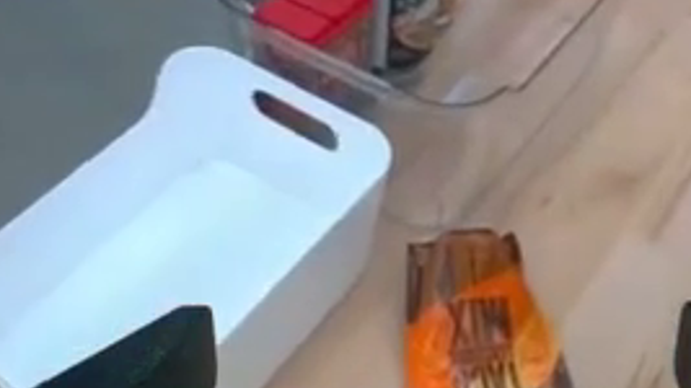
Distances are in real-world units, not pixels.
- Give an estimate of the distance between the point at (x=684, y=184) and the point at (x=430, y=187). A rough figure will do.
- 15 cm
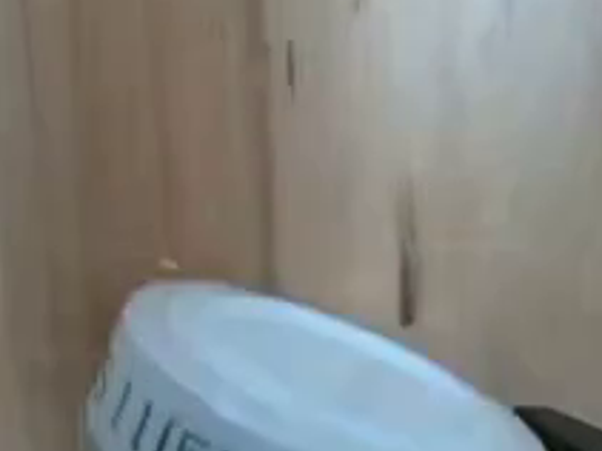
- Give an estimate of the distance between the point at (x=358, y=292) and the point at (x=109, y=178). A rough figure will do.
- 3 cm
